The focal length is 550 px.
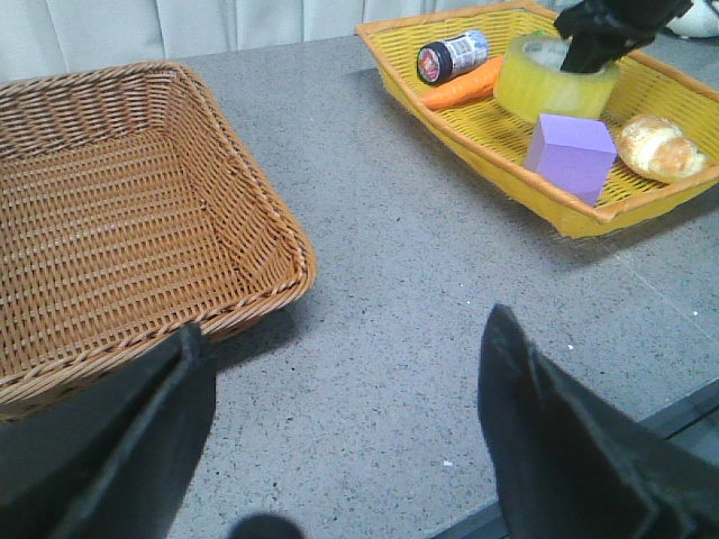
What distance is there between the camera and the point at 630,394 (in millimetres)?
384

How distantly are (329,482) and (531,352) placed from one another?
26.4cm

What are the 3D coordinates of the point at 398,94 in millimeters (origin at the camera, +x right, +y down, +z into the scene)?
(41, -161, 591)

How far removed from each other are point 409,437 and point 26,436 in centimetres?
30.5

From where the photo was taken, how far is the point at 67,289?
40.1 centimetres

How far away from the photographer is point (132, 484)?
0.255 ft

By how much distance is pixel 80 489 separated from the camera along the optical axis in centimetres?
6.7

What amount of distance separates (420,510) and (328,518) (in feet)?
0.173

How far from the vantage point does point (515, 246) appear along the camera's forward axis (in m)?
0.487

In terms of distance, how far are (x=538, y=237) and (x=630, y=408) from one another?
170 millimetres

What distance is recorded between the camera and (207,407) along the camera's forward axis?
105 mm

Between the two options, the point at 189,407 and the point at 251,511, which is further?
the point at 251,511

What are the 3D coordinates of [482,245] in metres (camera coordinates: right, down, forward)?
(0.108, 0.001, 0.485)

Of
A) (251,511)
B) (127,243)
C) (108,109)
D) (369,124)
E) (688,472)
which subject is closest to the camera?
(688,472)

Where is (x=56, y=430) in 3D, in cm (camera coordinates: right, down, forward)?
(-3.9, 2.4, 7.2)

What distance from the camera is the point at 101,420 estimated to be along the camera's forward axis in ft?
0.244

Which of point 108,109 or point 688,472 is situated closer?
point 688,472

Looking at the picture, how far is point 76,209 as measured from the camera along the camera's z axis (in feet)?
1.524

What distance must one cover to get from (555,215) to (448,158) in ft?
0.535

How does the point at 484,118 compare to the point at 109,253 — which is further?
the point at 484,118

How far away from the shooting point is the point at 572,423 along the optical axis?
0.261 ft

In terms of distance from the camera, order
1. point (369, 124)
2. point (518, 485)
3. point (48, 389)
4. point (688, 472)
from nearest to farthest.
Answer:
point (688, 472) → point (518, 485) → point (48, 389) → point (369, 124)

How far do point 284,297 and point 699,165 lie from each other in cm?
41.2
